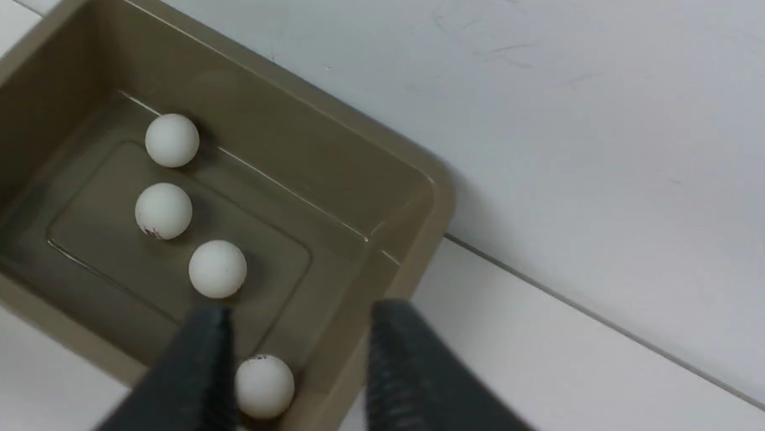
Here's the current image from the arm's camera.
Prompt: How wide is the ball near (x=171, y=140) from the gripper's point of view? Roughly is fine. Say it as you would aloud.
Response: four centimetres

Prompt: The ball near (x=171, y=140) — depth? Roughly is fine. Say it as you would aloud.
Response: fifty-five centimetres

